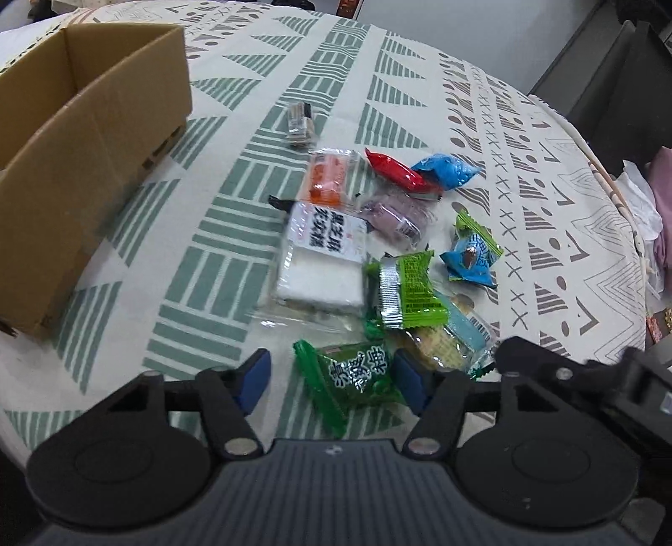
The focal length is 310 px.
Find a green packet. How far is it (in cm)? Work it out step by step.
Location: (346, 378)
Edges: (310, 392), (387, 357)
Span in pixels = sqrt((387 - 310)^2 + (392 - 357)^2) = 85 px
Real span ≈ 4.2 cm
Depth = focal length * real span / span in pixels = 310 * 4.2 / 85 = 15.3 cm
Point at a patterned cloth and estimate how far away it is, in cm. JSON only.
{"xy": [166, 296], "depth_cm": 16.0}
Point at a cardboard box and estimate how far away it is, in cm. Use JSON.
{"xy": [92, 103], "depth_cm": 9.8}
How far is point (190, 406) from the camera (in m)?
0.09
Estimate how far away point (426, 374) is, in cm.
10.3
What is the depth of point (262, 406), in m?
0.15
